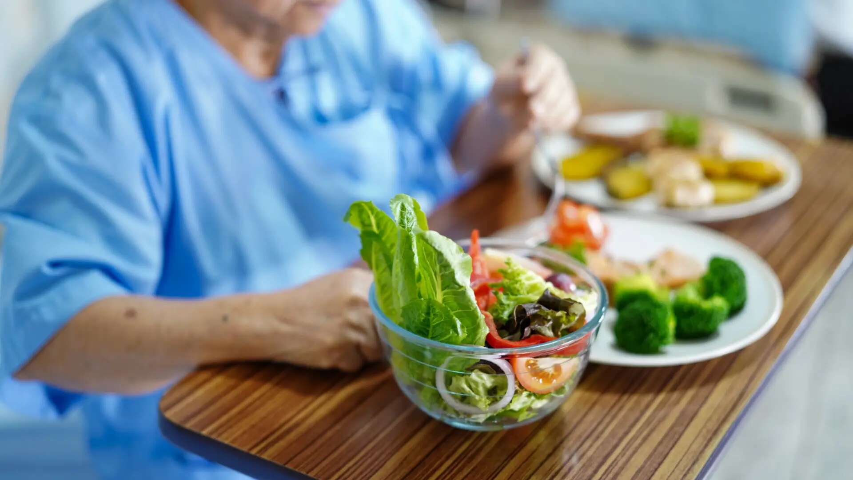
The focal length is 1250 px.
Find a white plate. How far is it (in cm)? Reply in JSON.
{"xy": [700, 249], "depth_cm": 108.1}
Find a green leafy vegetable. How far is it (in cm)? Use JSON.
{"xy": [419, 275], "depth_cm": 80.9}
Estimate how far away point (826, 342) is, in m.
1.598
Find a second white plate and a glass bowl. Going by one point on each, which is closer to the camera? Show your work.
Second white plate: pixel (651, 203), depth ~ 119.6 cm
Glass bowl: pixel (496, 370), depth ~ 81.3 cm
Comparison: 81.3 < 119.6
Closer to the camera: glass bowl
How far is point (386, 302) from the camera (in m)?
0.858
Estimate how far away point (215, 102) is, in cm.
109.5
